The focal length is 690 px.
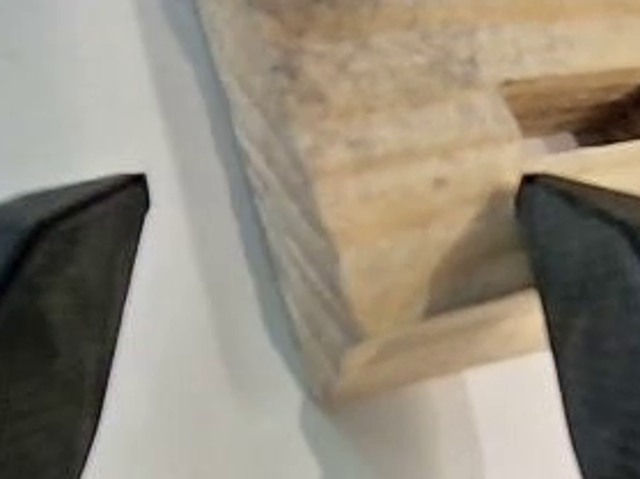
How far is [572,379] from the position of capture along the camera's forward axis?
0.281ft

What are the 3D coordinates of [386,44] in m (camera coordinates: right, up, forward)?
(0.011, 0.031, 0.109)

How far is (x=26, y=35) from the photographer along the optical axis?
12.3 centimetres

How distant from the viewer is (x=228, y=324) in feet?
0.361

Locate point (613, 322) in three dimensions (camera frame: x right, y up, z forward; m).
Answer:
(0.030, -0.008, 0.073)

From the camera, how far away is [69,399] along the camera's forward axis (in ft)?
0.260

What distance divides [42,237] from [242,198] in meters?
0.054

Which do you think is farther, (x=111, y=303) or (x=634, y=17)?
(x=634, y=17)

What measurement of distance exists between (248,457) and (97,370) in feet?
0.086

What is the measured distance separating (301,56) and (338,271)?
0.114ft

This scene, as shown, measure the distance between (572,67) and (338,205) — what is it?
53mm

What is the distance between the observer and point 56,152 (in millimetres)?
115

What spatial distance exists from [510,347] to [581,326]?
0.118 ft

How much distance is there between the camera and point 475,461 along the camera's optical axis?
0.110 m

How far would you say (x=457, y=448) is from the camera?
11.0cm

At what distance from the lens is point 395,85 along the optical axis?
105 millimetres

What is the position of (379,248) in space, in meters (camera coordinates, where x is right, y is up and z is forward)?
(0.008, -0.001, 0.093)

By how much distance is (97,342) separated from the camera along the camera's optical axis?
0.087 meters

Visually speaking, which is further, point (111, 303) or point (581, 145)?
point (581, 145)
